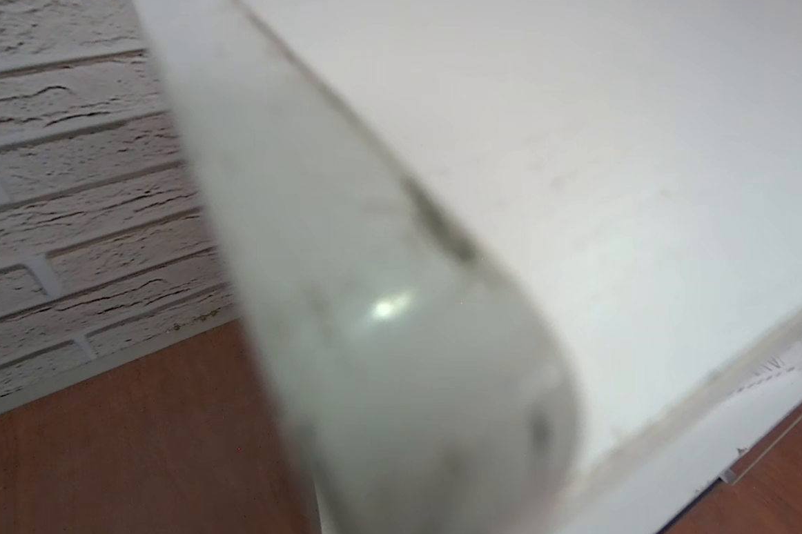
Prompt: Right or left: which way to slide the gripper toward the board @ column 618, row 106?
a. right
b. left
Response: a.

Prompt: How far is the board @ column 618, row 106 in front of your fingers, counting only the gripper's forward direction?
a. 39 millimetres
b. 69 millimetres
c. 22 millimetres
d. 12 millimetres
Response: c.

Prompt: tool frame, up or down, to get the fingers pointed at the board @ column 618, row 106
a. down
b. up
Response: b.

